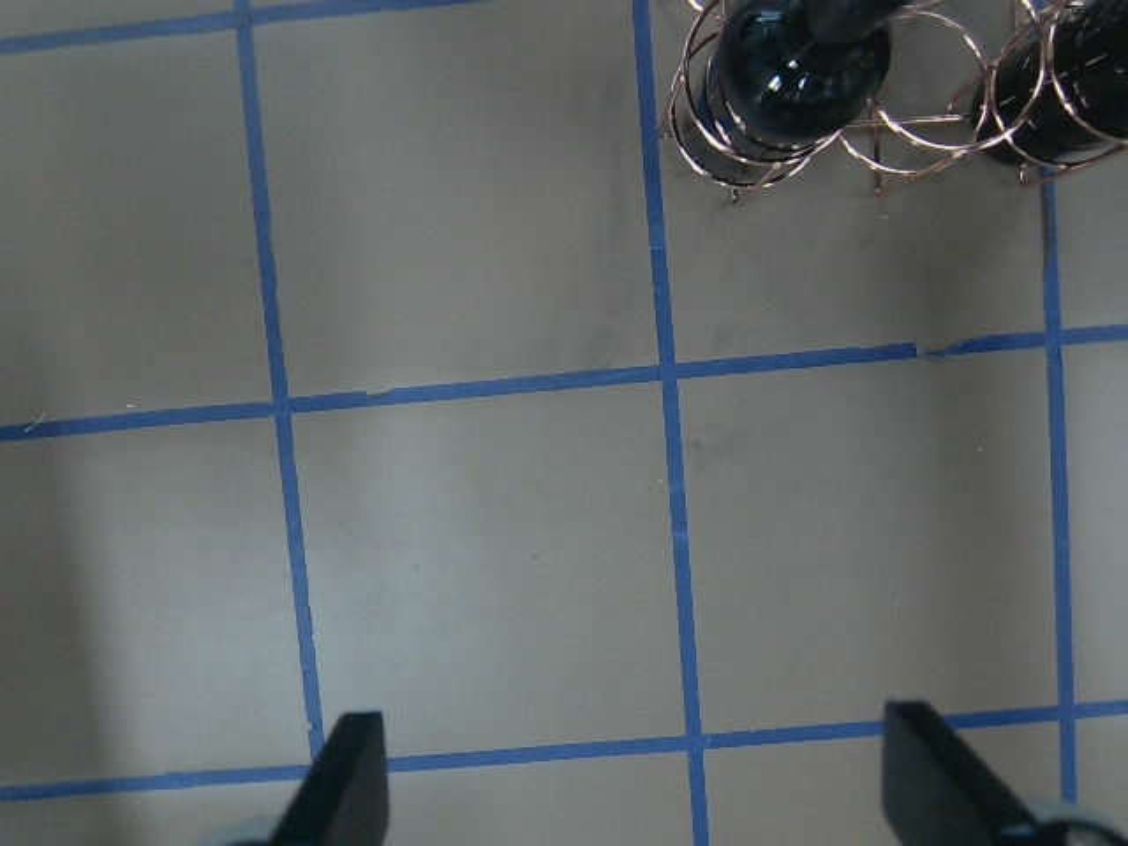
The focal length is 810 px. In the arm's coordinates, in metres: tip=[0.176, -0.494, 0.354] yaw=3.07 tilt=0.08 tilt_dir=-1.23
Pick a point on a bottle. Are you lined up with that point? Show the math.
Bottle: pixel (1090, 43)
Where the gripper would land: (606, 503)
Error right in the image ≈ 0.219 m
Error up in the image ≈ 0.223 m
Image right, in the arm's axes = (cos(yaw), sin(yaw)) = (cos(3.07), sin(3.07)) = (-0.997, 0.072)
Image up, in the arm's axes = (-sin(yaw), cos(yaw)) = (-0.072, -0.997)
Move = error right × image right + error up × image up = 0.219 × (-0.997, 0.072) + 0.223 × (-0.072, -0.997) = (-0.234, -0.207) m
New position = tip + move = (0.176, -0.494) + (-0.234, -0.207) = (-0.058, -0.701) m
Length of the move = √((-0.234)² + (-0.207)²) = 0.312 m
Lined up (within 0.02 m)? 0.312 ≥ 0.02, so no
